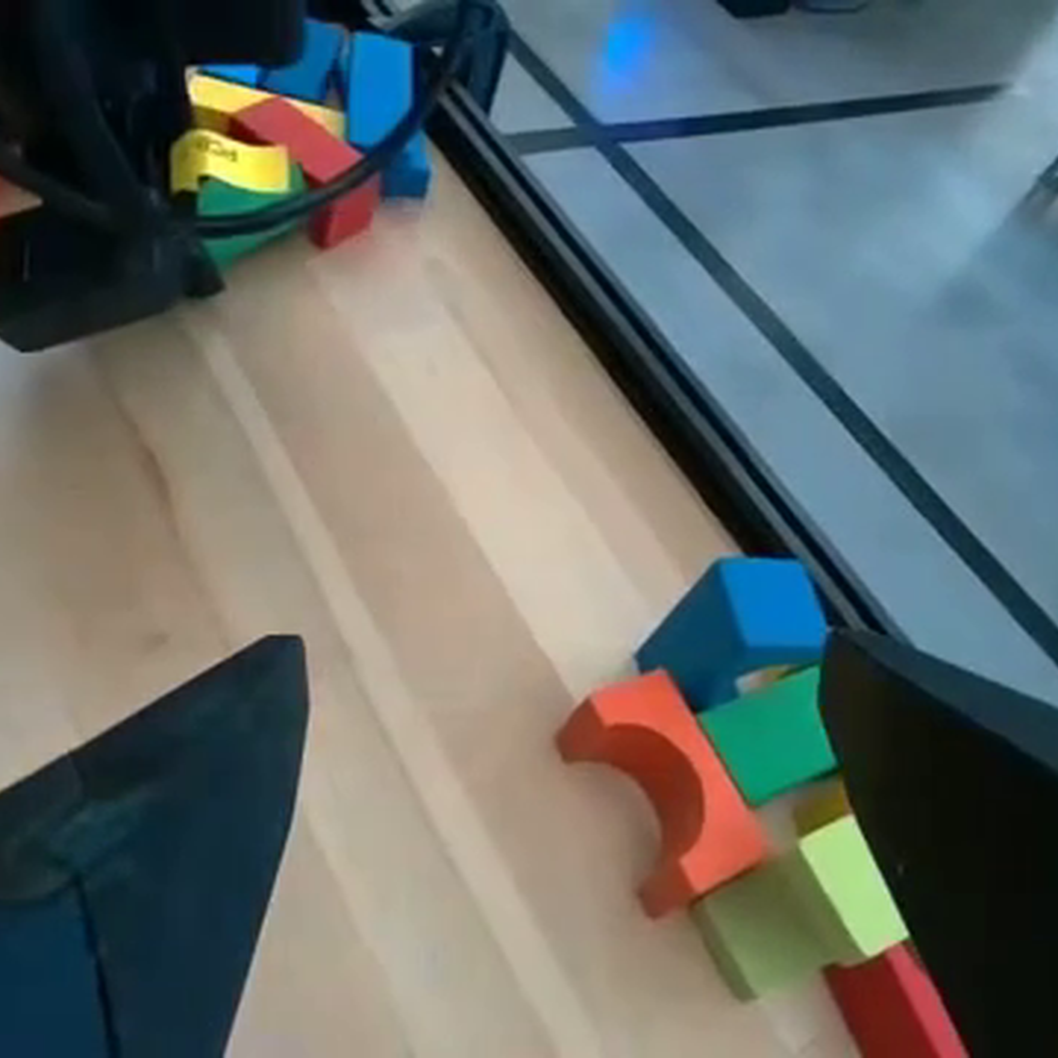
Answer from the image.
Suppose someone exchanges the positions of the red block at (268, 121) and the blue block at (745, 627); where would the blue block at (745, 627) sit relative to the red block at (268, 121) in the photo, right or left?
Answer:
Left.
Is it false that the red block at (268, 121) sits right of the photo's centre?
Answer:
Yes.
Would the blue block at (745, 627) be on the right or left hand side of a person looking over the camera's shoulder?
Answer:
Right.
